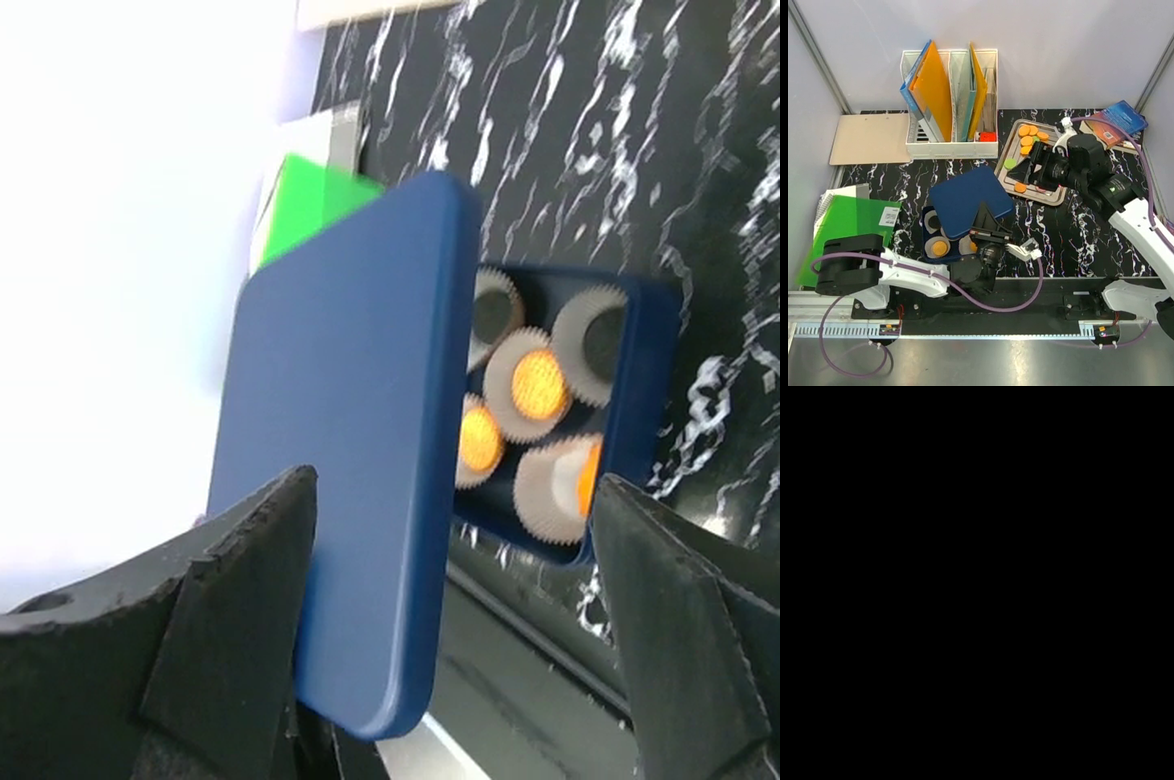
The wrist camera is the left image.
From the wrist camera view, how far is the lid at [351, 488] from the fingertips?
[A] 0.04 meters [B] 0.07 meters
B

